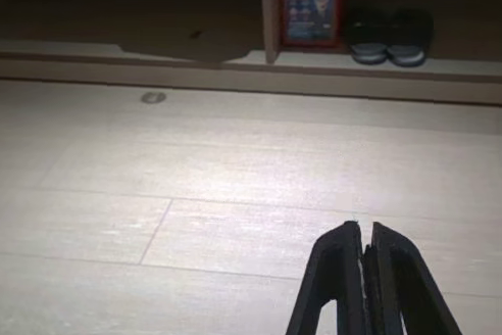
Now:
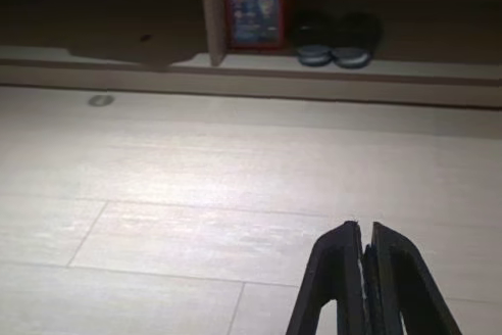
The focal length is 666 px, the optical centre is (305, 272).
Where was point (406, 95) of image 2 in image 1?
[463, 94]
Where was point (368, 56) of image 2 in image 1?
[424, 55]
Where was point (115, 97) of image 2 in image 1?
[168, 94]
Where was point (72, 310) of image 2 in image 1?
[149, 309]
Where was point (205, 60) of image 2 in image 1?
[260, 58]
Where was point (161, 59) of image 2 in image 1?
[215, 56]
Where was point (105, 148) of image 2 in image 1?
[164, 145]
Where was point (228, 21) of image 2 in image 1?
[282, 18]
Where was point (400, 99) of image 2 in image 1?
[456, 98]
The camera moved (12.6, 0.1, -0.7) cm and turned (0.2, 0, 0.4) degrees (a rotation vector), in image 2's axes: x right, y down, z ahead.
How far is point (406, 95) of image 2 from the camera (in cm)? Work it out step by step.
Match in image 1: (463, 94)
Lens distortion: small
Without the rotation = (463, 94) rotated by (-0.2, 0, -0.4) degrees = (462, 95)
Shift in x = 462 - 406 = 56 px
Pixels from centre = 462 - 305 = 157 px
Depth = (focal length × move right - pixels from centre × move ahead) / shift = (666 × 12.6 - 157 × (-0.7)) / 56 = (8391.6 - (-109.9)) / 56 = 8501.5 / 56 = 151.8 cm
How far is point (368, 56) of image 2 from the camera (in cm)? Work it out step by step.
Match in image 1: (424, 55)
Lens distortion: small
Without the rotation = (424, 55) rotated by (-0.2, 0, -0.4) degrees = (422, 57)
Shift in x = 422 - 368 = 54 px
Pixels from centre = 422 - 305 = 117 px
Depth = (focal length × move right - pixels from centre × move ahead) / shift = (666 × 12.6 - 117 × (-0.7)) / 54 = (8391.6 - (-81.9)) / 54 = 8473.5 / 54 = 156.9 cm
